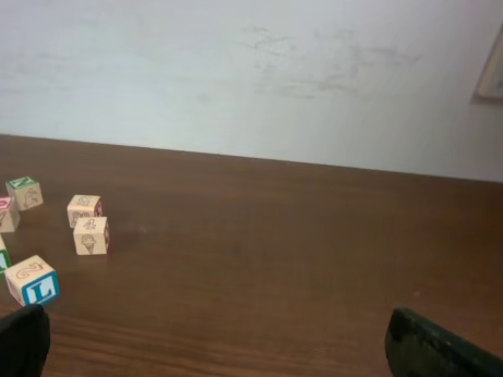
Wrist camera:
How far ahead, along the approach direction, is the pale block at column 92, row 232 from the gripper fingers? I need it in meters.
0.241
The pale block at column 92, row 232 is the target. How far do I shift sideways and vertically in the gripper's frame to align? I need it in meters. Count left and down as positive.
0.129, 0.115
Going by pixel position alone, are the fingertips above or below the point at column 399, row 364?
above
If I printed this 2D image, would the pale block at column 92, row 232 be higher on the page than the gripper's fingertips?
yes
